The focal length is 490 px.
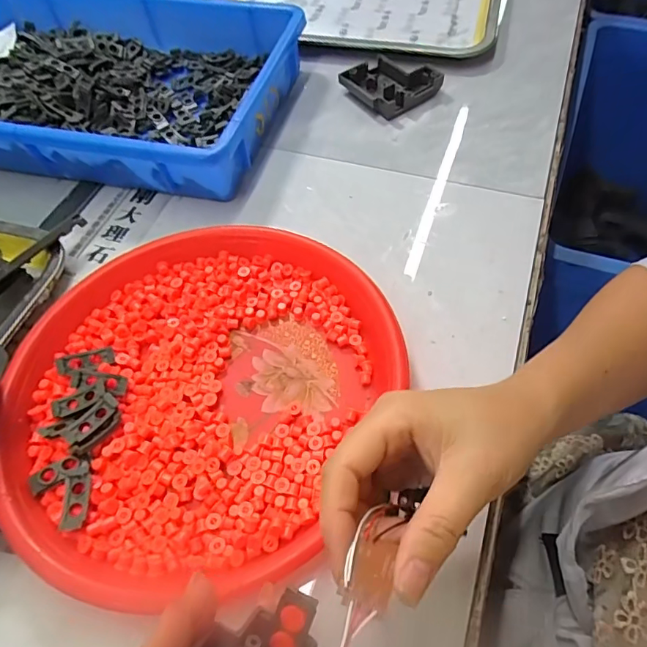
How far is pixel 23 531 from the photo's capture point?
0.930 feet

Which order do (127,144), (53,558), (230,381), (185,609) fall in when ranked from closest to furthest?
(185,609) < (53,558) < (230,381) < (127,144)

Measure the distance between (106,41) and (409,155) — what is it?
0.372 metres

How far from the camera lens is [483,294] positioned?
0.368 m

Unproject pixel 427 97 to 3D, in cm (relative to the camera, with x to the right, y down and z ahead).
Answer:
(11.0, -23.5, 49.6)

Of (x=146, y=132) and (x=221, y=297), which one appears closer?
(x=221, y=297)

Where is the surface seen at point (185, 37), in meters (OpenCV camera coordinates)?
(-0.157, -0.333, 0.591)

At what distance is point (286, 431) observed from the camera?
0.317m

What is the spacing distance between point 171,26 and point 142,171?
24.6cm

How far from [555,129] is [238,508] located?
45.7cm

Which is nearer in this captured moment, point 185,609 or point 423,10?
point 185,609

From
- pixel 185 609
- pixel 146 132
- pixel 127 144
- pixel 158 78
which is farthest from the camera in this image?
pixel 158 78

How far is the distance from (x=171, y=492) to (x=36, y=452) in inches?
3.57

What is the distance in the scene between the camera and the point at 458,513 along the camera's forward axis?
183mm

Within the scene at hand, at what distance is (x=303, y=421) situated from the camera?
1.044 feet

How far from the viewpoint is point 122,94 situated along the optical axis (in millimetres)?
526

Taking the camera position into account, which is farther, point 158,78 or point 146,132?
point 158,78

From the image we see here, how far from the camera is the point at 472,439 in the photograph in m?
0.201

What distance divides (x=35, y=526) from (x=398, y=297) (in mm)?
268

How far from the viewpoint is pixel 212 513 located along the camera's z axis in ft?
0.966

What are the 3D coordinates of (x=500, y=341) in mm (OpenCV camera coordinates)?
(133, 14, 351)

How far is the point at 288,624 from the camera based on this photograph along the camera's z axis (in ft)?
0.571

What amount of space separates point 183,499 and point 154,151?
0.271m
